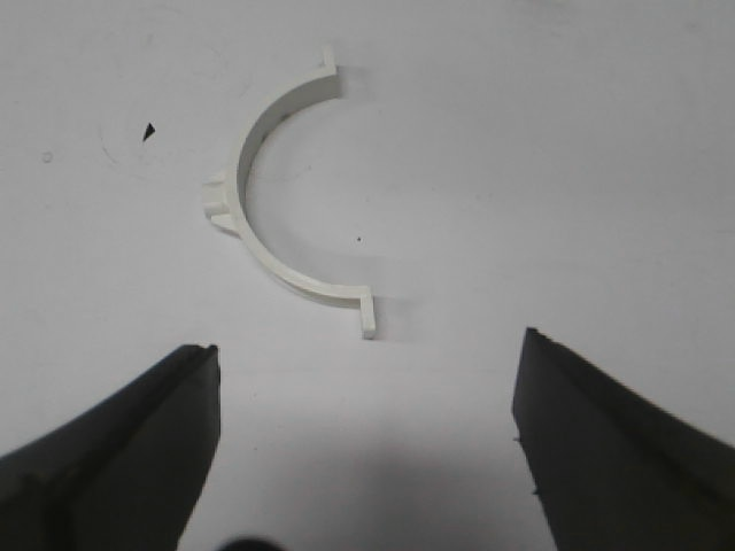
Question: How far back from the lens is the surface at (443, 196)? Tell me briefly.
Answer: Close to 29 centimetres.

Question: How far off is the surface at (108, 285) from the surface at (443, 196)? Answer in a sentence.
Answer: That's roughly 17 centimetres.

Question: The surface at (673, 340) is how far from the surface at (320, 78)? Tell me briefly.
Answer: Close to 22 centimetres.

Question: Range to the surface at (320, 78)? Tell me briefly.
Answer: About 31 centimetres.

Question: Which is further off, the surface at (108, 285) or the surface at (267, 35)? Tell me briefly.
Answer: Probably the surface at (267, 35).

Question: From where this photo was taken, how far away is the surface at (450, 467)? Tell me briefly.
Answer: Estimated at 25 centimetres.

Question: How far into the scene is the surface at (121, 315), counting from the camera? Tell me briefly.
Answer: Depth: 26 centimetres.

